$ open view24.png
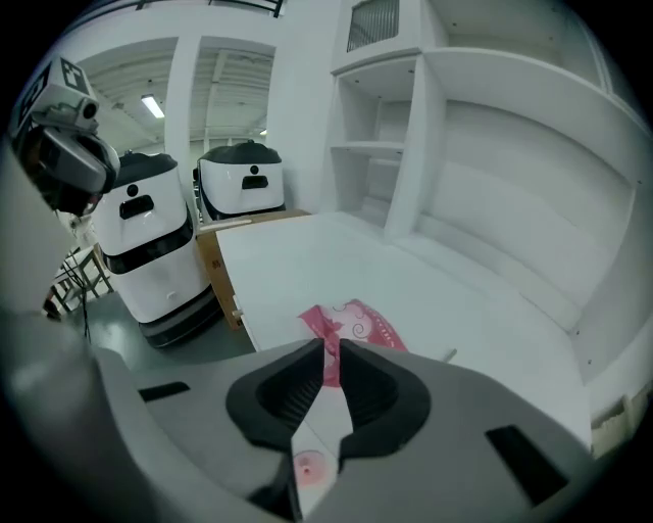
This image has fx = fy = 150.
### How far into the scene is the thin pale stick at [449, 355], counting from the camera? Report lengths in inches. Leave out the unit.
5.9

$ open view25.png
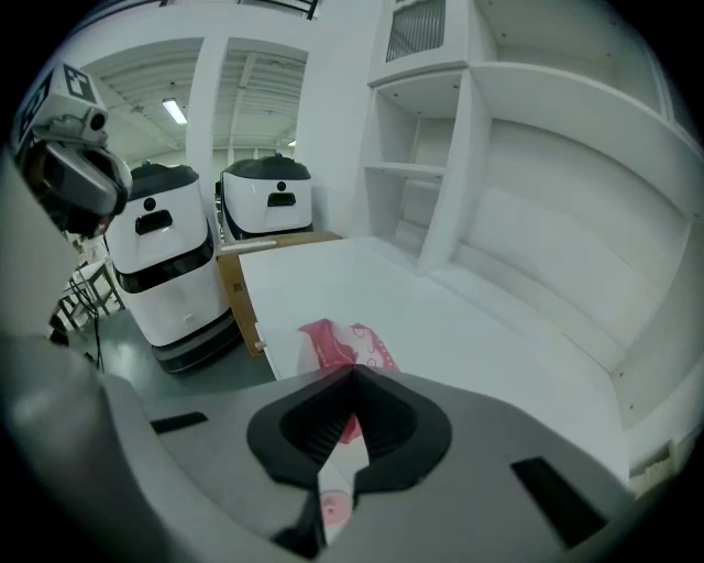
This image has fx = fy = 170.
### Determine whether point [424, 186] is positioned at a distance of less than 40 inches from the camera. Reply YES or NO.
YES

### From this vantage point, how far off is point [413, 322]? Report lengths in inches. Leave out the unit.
10.5

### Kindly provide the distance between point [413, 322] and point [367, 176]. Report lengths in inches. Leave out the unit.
18.0

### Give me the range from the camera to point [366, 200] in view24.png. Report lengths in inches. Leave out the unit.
26.2

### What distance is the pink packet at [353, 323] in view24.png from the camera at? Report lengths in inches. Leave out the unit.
6.0

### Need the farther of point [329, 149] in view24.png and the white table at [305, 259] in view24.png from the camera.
point [329, 149] in view24.png

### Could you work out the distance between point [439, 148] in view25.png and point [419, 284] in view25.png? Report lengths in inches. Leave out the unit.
20.1

